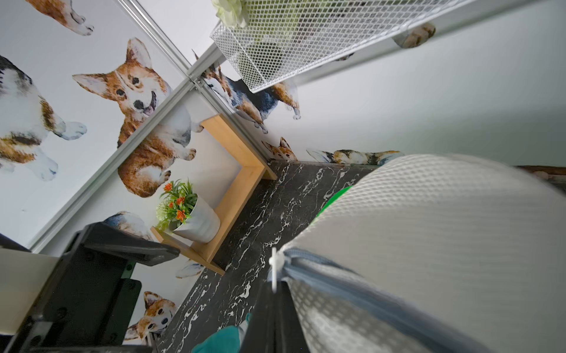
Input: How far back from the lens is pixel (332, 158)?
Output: That's 64.1 cm.
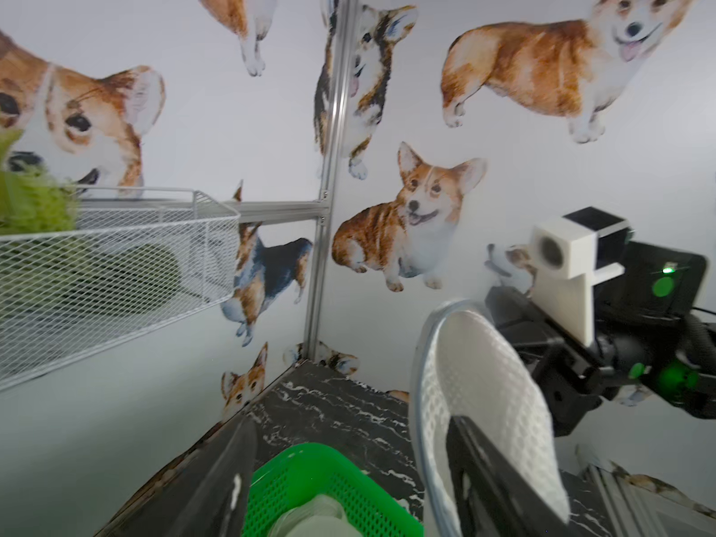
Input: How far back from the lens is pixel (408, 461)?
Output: That's 61.8 cm.
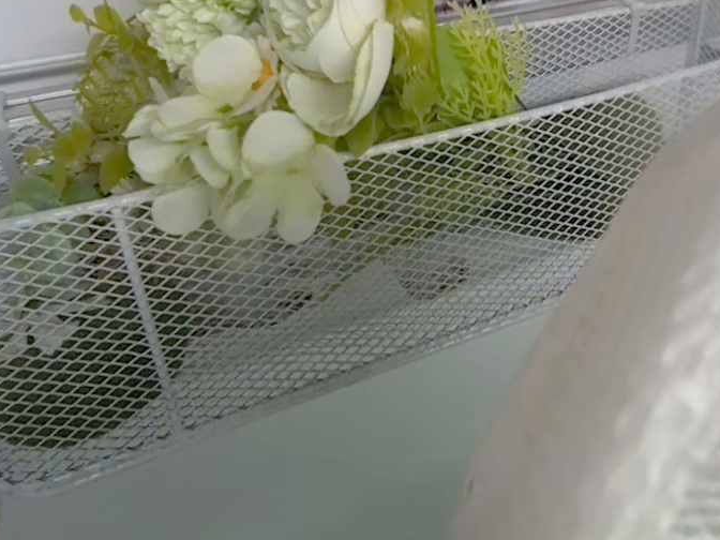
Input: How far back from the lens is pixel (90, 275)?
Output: That's 24.6 cm.
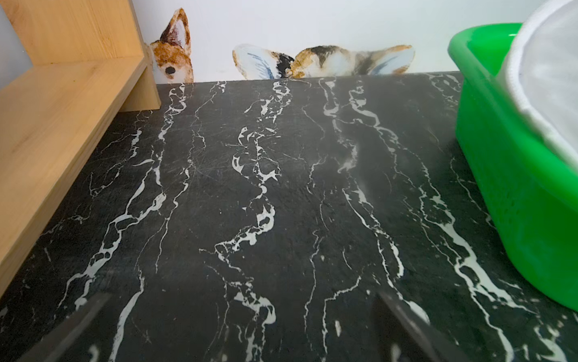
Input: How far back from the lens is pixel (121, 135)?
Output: That's 31.7 cm.
